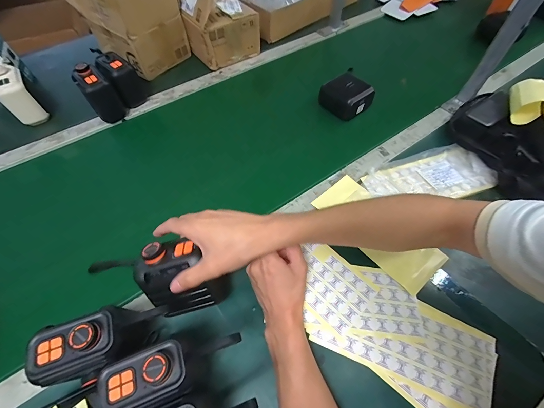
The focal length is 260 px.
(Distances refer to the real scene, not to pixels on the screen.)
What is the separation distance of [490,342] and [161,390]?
1.296 ft

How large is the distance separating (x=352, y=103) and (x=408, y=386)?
1.591 ft

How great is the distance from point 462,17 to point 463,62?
0.141 m

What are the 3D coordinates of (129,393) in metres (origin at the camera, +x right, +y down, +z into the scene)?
(-0.131, 0.175, 0.236)

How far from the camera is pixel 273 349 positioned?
0.308m

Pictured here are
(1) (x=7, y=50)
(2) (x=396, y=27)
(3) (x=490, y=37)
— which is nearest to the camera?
(1) (x=7, y=50)

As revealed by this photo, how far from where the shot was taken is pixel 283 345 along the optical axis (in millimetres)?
297

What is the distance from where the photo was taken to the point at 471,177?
457 mm

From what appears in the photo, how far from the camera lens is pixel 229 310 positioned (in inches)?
14.17

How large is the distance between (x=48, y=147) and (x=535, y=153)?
925 millimetres

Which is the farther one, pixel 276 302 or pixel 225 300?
pixel 225 300

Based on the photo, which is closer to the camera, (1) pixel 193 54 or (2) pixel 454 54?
(1) pixel 193 54

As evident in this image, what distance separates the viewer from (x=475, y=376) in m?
0.309

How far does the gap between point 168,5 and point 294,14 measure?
0.340 m

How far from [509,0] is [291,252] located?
3.379 ft

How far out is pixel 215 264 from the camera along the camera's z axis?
0.902 feet

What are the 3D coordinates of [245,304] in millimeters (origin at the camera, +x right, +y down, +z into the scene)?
(-38, 142, 362)

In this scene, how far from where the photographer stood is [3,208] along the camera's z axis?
53.2 cm

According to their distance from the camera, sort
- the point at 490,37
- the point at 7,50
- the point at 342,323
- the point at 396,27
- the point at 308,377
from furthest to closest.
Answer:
the point at 396,27
the point at 490,37
the point at 7,50
the point at 342,323
the point at 308,377

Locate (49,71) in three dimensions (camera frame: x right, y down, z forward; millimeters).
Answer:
(-617, -368, 711)

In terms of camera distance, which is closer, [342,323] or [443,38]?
[342,323]

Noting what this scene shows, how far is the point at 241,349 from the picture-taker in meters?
0.339

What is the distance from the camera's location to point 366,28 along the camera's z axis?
80.4 cm
